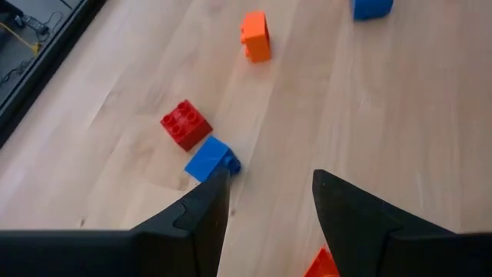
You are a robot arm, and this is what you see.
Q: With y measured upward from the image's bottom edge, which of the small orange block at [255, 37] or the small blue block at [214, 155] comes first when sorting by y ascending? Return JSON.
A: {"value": "the small blue block"}
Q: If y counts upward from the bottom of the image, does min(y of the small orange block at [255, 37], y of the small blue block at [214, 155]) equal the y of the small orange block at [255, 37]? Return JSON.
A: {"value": "no"}
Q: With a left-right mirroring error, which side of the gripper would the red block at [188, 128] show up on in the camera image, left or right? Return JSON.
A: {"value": "right"}
